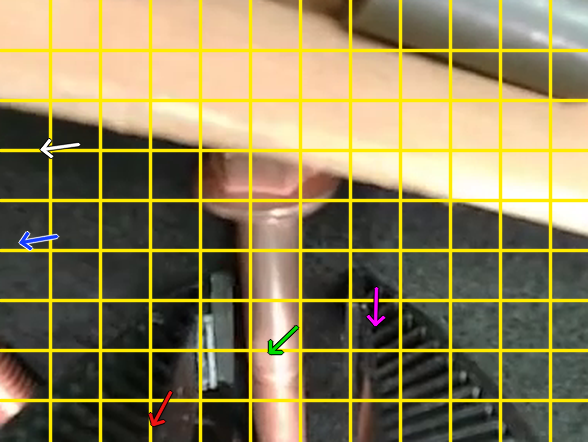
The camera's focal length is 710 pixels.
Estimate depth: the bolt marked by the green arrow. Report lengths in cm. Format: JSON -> {"result_cm": 11.8}
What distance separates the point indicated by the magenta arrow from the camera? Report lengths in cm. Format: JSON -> {"result_cm": 11.3}
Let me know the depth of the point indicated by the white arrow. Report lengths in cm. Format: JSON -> {"result_cm": 10.8}
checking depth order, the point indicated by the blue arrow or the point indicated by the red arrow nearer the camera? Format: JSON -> {"result": "point indicated by the red arrow"}
